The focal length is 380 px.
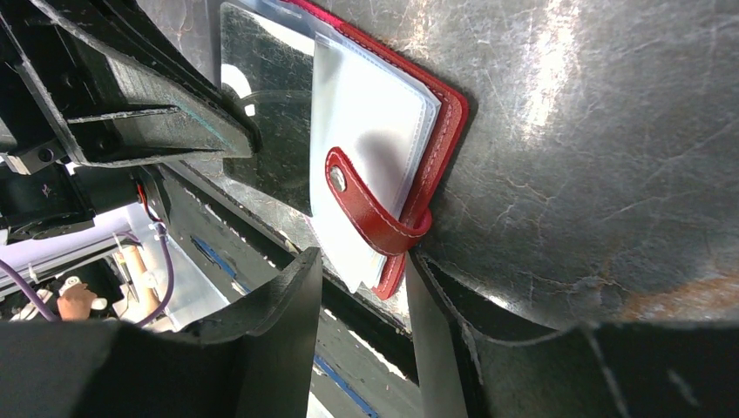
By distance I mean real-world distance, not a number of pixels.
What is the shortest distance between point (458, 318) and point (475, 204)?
52 millimetres

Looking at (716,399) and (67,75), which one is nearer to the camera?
(716,399)

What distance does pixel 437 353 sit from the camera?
0.084 metres

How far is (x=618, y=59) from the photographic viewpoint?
0.259 ft

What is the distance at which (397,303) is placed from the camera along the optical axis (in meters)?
0.177

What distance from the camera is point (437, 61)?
111 millimetres

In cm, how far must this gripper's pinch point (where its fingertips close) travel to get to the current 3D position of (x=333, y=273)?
6.8

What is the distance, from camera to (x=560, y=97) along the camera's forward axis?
9.0cm

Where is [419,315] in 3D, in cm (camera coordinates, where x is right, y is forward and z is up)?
(1.5, 11.1, -3.1)

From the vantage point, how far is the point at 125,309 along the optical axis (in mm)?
1316

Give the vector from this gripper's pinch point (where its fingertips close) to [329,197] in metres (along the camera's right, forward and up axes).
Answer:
(-0.015, 0.012, 0.023)

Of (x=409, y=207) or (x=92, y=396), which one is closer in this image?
(x=92, y=396)

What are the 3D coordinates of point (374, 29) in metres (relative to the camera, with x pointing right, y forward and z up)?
(0.002, 0.124, 0.060)

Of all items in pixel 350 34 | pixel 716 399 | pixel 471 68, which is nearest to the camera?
pixel 716 399

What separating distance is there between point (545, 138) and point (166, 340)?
0.308ft

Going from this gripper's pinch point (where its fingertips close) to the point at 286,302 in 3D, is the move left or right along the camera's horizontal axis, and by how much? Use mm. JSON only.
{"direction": "left", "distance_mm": 18}

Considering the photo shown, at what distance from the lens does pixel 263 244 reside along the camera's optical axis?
28.3cm

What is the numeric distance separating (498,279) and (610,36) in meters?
0.077

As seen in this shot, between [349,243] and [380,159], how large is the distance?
0.165 ft

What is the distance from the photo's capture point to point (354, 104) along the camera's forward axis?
5.20 inches

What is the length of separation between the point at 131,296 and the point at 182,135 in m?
1.421

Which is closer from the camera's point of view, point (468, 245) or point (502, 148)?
point (502, 148)

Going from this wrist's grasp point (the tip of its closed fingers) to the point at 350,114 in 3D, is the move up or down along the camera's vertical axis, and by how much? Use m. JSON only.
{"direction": "up", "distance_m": 0.051}

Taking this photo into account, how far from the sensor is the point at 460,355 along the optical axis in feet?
0.209

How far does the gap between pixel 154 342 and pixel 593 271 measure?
10.3 cm

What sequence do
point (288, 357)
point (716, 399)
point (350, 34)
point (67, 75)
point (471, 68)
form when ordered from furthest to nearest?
point (67, 75) > point (350, 34) > point (471, 68) > point (288, 357) > point (716, 399)

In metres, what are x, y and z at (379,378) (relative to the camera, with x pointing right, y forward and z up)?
(0.007, 0.217, -0.097)
